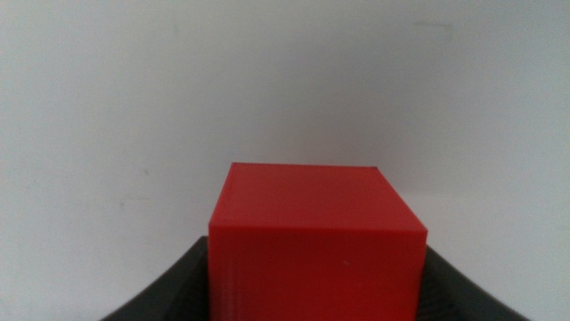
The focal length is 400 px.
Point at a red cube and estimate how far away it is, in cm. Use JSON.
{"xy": [319, 234], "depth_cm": 9.9}
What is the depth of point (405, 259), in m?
0.105
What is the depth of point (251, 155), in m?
0.178
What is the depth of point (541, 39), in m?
0.168
